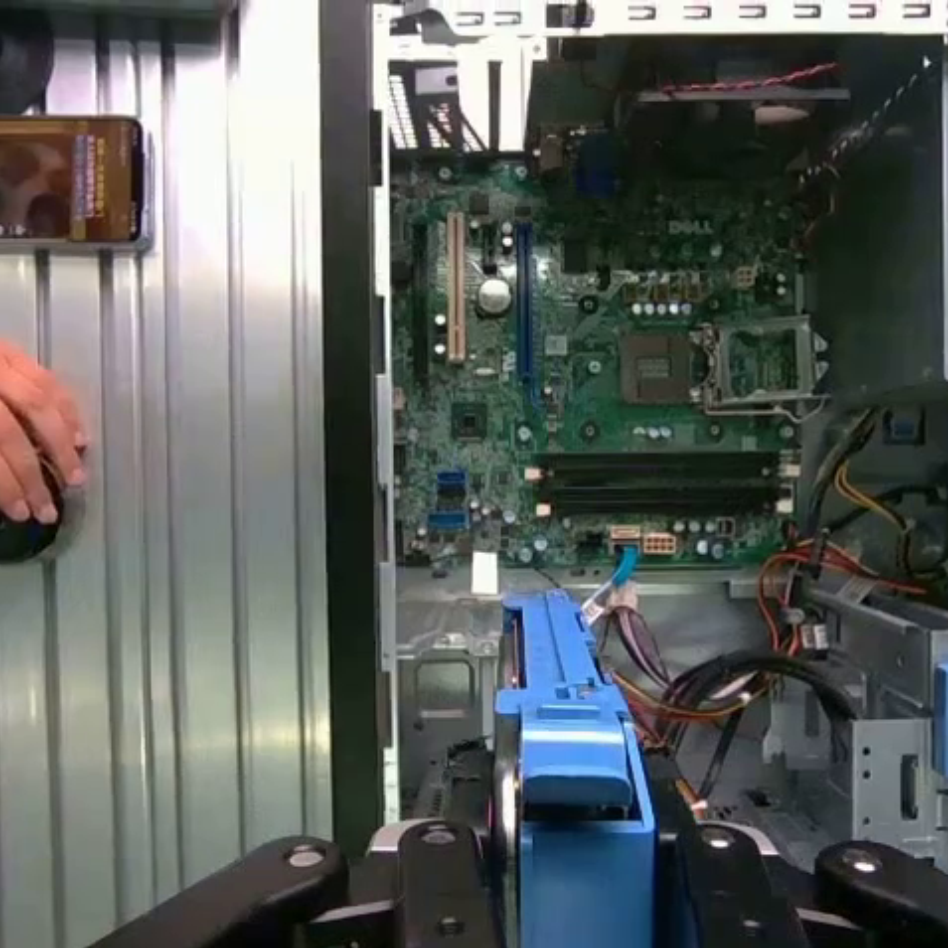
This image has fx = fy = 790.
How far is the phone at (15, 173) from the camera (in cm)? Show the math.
True size ≈ 7.7 cm
Endpoints: (15, 118), (15, 245)
Apparent size = 245 − 118 = 127 px
Depth = focal length × true size ÷ apparent size = 790 × 7.7 ÷ 127 = 47.9 cm
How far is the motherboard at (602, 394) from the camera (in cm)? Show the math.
True size ≈ 22.1 cm
Endpoints: (602, 562), (604, 196)
Apparent size = √((604 − 602)² + (562 − 196)²) = 366 px
Depth = focal length × true size ÷ apparent size = 790 × 22.1 ÷ 366 = 47.7 cm
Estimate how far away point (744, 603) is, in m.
0.482
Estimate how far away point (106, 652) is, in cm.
50.2
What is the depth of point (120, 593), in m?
0.502
